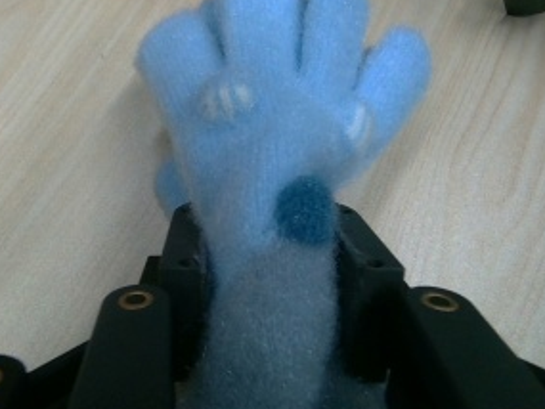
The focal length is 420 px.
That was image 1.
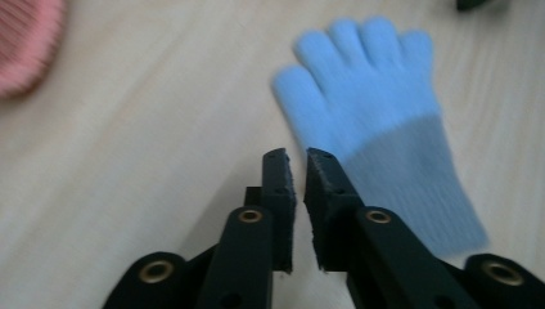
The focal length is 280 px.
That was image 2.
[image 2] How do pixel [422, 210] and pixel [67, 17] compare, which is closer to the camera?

pixel [422, 210]

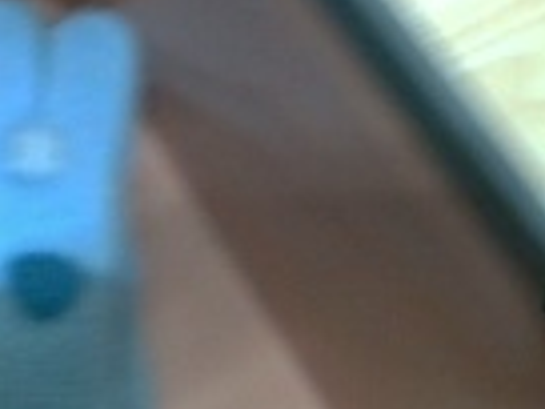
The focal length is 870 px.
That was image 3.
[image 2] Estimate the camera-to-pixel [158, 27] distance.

6.0 inches

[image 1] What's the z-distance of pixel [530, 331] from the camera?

4.7 inches

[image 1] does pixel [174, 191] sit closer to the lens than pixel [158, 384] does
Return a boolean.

false

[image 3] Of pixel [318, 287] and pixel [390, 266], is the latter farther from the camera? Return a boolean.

false

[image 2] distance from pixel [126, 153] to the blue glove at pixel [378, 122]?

4.8 inches

